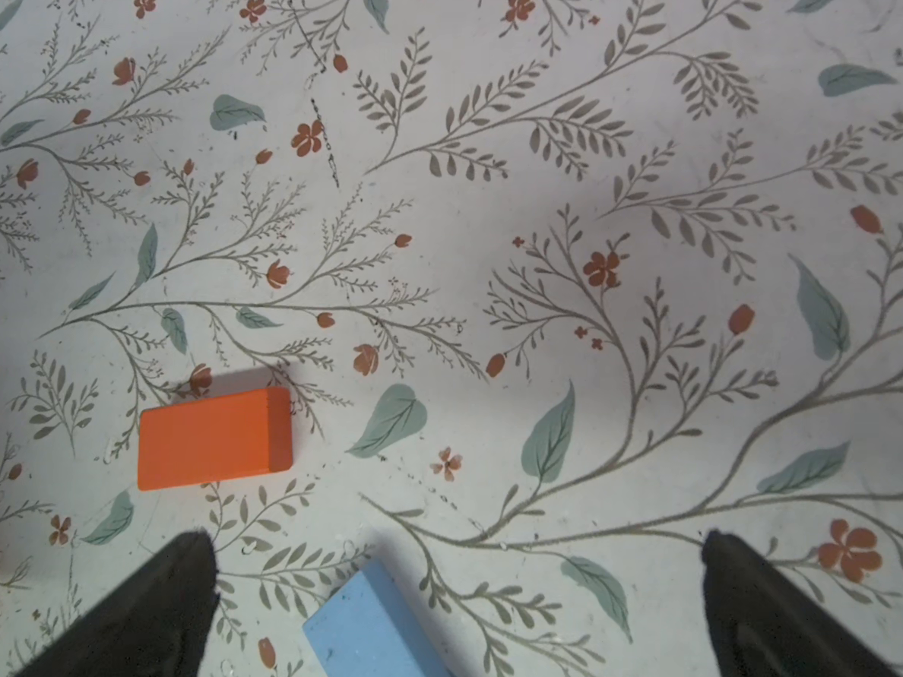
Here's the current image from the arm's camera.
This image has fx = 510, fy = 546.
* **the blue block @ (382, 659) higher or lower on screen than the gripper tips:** lower
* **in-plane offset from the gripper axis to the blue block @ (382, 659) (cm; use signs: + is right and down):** -2.4, 9.0
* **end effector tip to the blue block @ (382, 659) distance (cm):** 9.9
